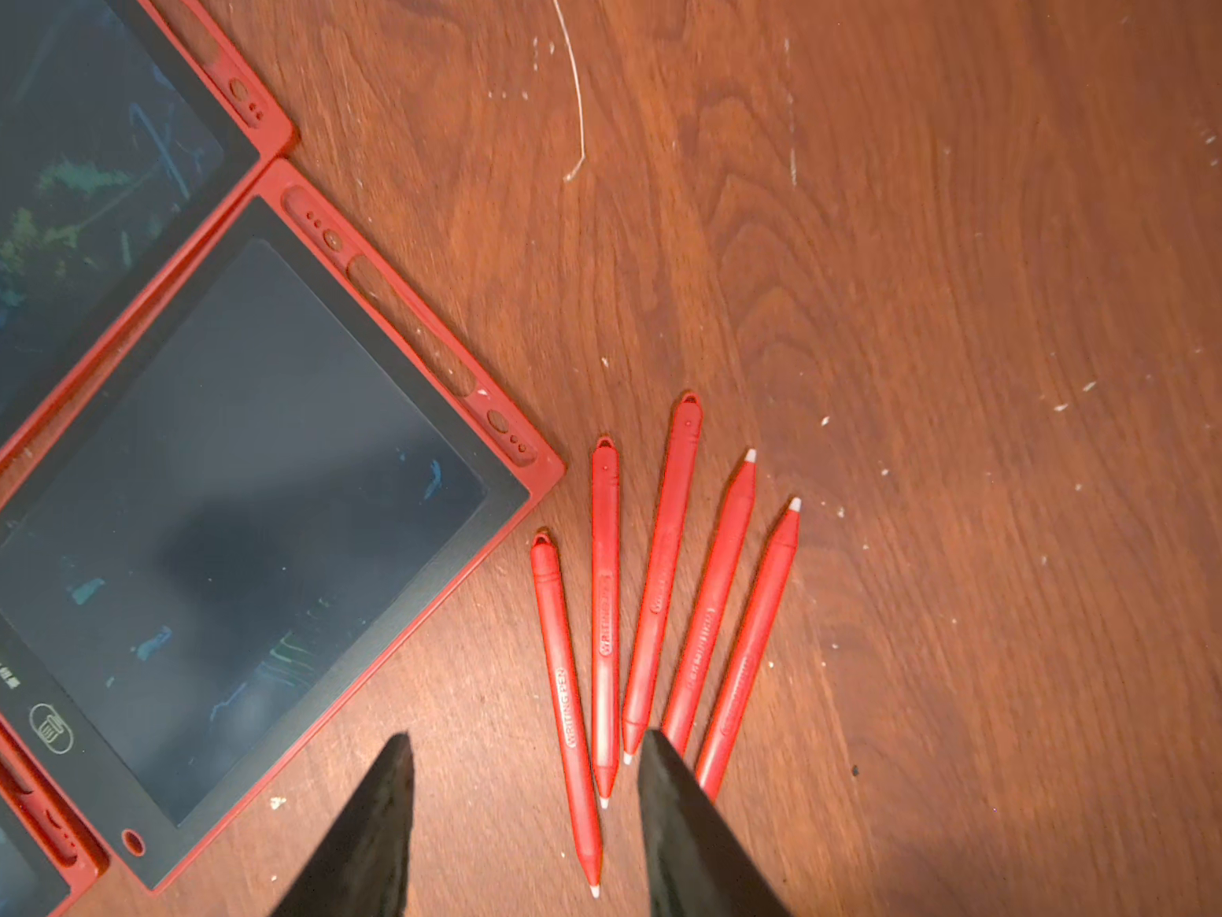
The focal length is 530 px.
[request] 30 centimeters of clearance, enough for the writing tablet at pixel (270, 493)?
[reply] Yes
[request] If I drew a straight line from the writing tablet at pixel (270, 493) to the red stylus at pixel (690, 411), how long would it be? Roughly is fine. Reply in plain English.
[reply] Straight-line distance, the writing tablet at pixel (270, 493) to the red stylus at pixel (690, 411): 15 centimeters.
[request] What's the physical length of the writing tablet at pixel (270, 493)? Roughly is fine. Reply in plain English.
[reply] The length of the writing tablet at pixel (270, 493) is about 20 centimeters.
